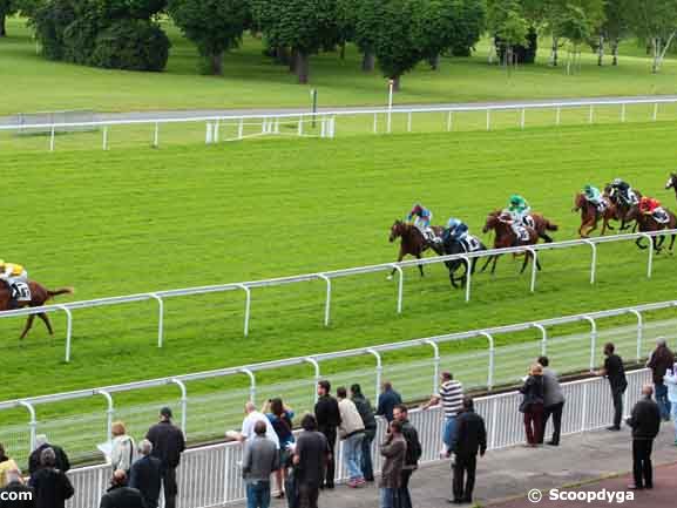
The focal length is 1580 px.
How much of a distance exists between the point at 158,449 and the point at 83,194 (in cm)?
1533

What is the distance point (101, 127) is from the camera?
3442 cm

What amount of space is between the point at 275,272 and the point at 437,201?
22.1 feet

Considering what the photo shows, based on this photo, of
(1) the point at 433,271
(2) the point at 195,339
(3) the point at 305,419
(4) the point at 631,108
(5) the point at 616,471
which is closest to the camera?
(3) the point at 305,419

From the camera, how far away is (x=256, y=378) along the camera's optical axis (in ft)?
55.2

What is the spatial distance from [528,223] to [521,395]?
796cm

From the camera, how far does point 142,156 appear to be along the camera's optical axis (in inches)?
1194

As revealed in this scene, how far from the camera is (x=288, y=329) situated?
19.3m

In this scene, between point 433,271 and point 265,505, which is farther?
point 433,271

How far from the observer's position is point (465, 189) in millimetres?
29805

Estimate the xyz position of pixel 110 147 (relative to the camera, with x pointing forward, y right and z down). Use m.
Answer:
(31.29, -4.51, -2.12)

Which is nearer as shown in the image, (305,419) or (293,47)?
(305,419)

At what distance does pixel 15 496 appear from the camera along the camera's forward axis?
34.9 ft

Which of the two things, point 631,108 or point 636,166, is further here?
point 631,108

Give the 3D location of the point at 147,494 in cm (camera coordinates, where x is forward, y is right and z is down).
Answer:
(1139, -138, 174)

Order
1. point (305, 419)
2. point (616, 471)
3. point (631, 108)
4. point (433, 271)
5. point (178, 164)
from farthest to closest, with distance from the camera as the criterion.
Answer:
point (631, 108) → point (178, 164) → point (433, 271) → point (616, 471) → point (305, 419)

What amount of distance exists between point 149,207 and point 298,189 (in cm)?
338

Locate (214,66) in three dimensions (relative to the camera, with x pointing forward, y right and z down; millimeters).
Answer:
(55712, -4387, -6622)

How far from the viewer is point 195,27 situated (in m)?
54.1

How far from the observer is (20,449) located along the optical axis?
41.4 feet

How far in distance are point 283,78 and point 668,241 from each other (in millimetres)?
30249

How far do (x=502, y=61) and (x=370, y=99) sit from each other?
2436 centimetres

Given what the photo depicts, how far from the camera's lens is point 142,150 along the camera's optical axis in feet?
101
